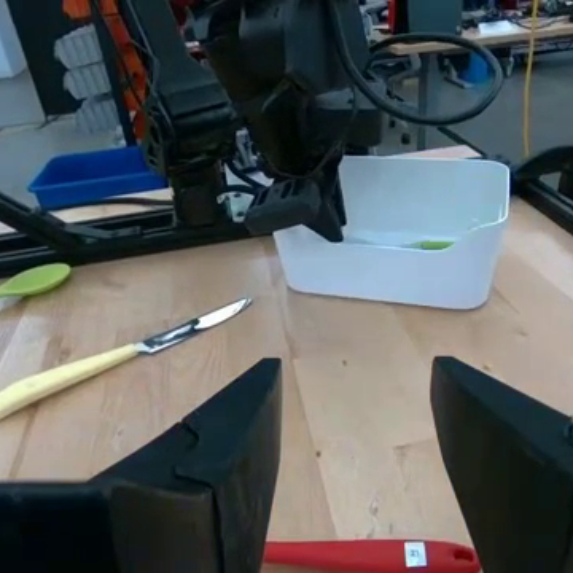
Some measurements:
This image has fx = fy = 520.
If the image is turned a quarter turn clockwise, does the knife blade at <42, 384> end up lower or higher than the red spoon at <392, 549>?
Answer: Higher.
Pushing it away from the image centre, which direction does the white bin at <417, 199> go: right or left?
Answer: Right.
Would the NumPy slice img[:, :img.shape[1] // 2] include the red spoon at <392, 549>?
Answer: No.
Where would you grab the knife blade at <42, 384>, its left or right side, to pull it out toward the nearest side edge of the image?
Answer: Left.
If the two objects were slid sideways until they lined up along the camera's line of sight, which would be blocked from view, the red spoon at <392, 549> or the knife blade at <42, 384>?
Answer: The knife blade.
